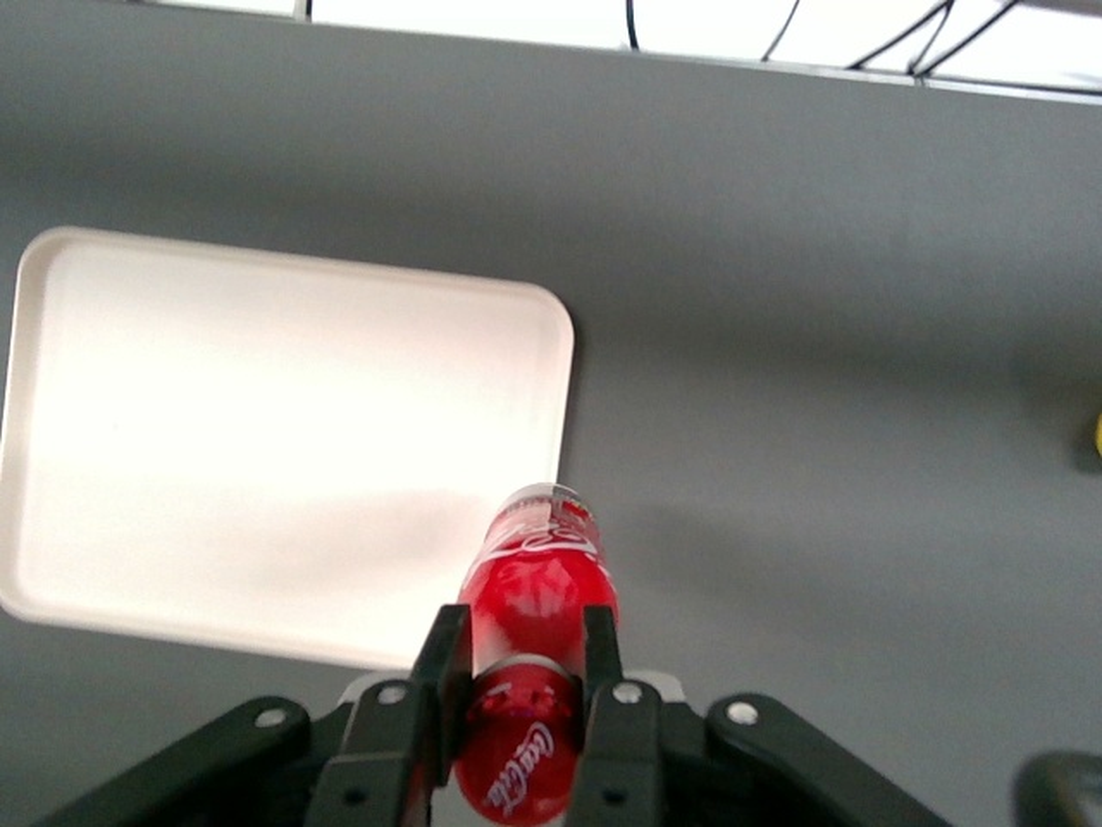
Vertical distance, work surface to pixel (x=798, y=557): 0.0 centimeters
